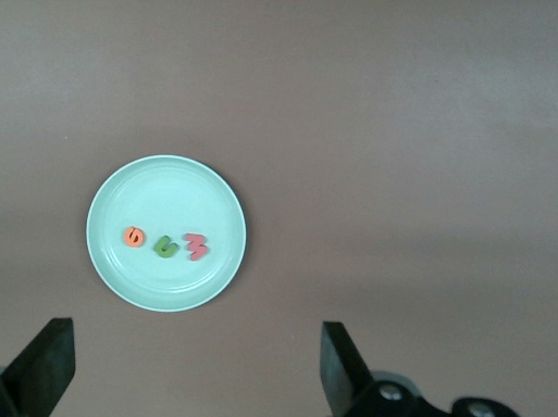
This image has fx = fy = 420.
How far forward of the tool tip is the green plate @ (168, 290), along the tool axis in millimetres? Reply in plain English.
Around 369 mm forward.

Please say if the green plate @ (168, 290) is on the left or right of the tool. Reply in plain English.
Left for the green plate @ (168, 290).

